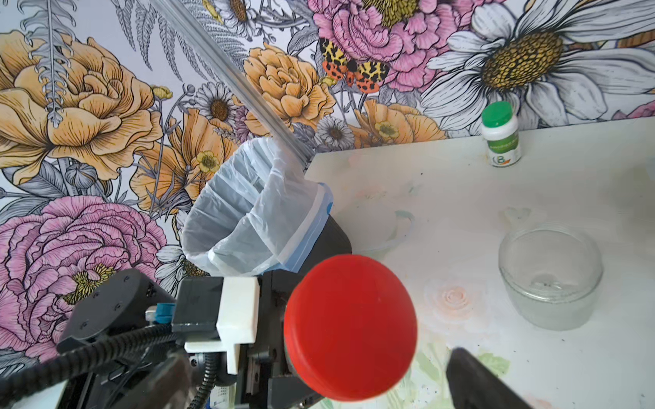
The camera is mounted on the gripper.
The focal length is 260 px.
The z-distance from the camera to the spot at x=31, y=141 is 0.48 meters.
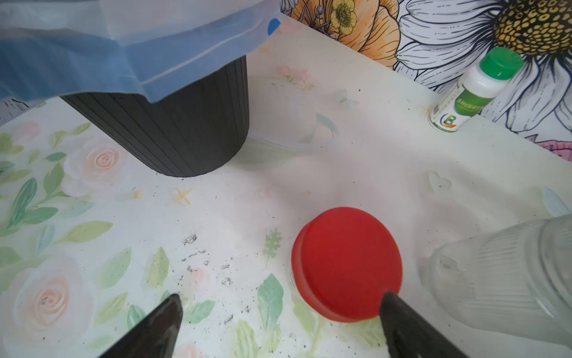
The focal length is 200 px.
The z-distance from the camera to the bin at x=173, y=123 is 0.19 meters.
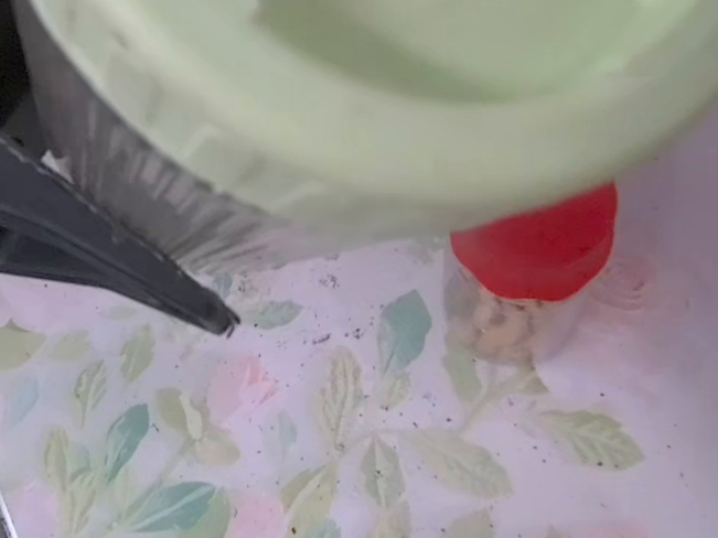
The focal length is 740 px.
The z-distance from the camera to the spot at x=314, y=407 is 0.44 meters.
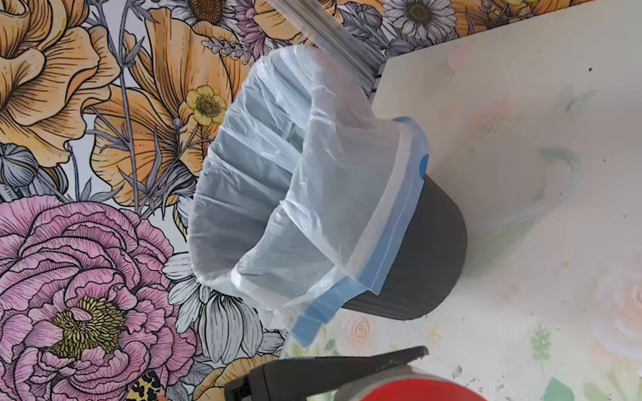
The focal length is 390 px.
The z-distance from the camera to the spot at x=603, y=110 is 0.41 meters.
